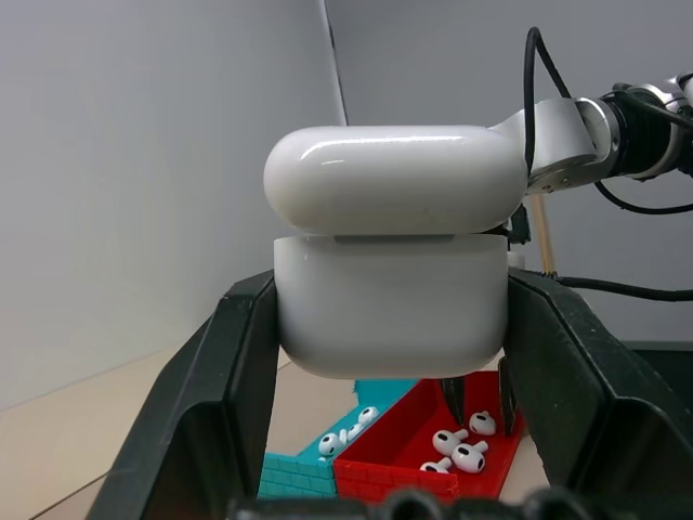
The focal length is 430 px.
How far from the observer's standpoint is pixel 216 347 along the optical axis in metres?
0.067

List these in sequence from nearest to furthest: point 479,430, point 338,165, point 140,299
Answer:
point 338,165, point 479,430, point 140,299

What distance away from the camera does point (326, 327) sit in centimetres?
8.6

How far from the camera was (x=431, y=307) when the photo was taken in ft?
0.281

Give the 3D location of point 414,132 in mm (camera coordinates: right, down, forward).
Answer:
(12, -23, 77)

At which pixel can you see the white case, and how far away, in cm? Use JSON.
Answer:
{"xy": [392, 255], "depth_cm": 8.6}

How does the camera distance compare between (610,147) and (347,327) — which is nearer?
(347,327)

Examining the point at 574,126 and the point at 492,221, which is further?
the point at 574,126

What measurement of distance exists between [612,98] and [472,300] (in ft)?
1.027

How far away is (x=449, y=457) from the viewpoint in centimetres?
26.1

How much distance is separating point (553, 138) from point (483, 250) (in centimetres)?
25.5

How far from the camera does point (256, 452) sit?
73 mm

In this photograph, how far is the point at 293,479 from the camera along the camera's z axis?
239 mm

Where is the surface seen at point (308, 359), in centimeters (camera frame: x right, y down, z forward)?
(-0.8, 2.0, 8.8)

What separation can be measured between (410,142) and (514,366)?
50 millimetres

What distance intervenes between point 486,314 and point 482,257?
12 mm

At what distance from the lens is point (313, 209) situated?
7.7 cm

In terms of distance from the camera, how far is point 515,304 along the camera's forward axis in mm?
87
